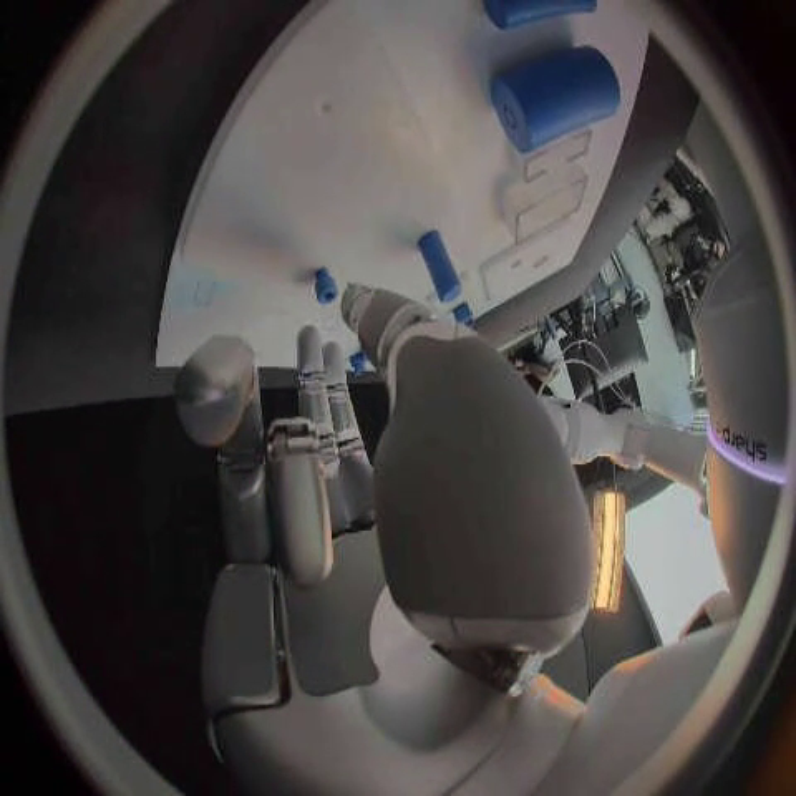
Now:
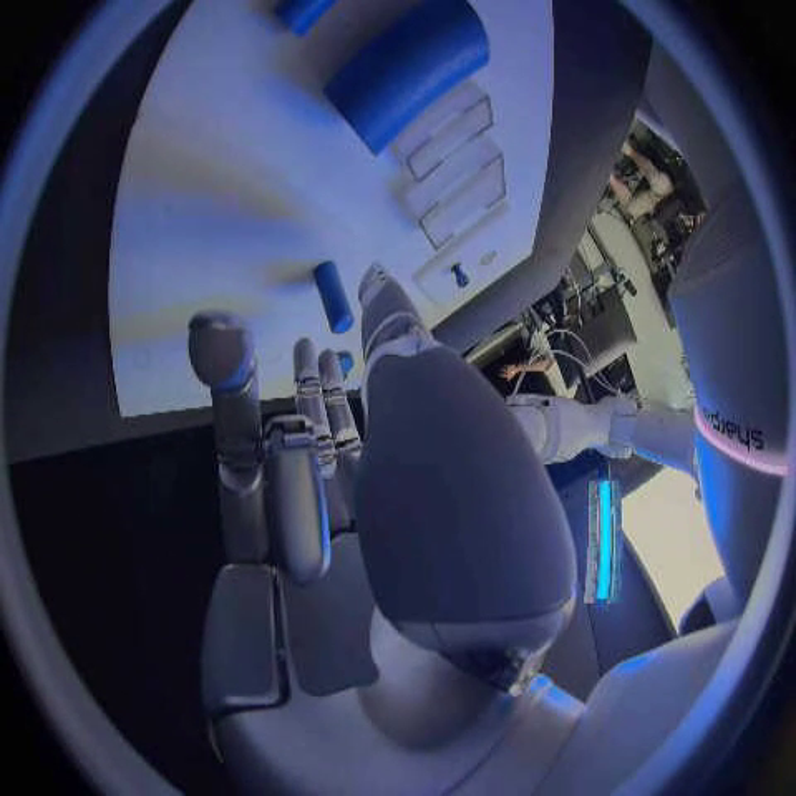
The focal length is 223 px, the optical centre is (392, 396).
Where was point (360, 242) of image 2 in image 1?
[458, 222]
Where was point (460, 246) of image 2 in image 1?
[529, 245]
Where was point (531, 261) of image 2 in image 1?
[569, 269]
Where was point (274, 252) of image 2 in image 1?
[389, 207]
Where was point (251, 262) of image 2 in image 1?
[365, 210]
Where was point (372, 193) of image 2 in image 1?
[484, 179]
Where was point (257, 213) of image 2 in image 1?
[393, 160]
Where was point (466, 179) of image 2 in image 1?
[557, 191]
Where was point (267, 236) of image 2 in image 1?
[391, 187]
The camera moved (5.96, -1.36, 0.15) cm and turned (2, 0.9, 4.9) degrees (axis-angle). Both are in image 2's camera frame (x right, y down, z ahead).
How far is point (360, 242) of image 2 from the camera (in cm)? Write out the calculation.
Match in image 1: (458, 222)
Lens distortion: too large to triangulate
Depth by eye ~ 14.3 cm
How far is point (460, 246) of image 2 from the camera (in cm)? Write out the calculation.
Match in image 1: (529, 245)
Lens distortion: too large to triangulate
Depth by eye ~ 19.2 cm
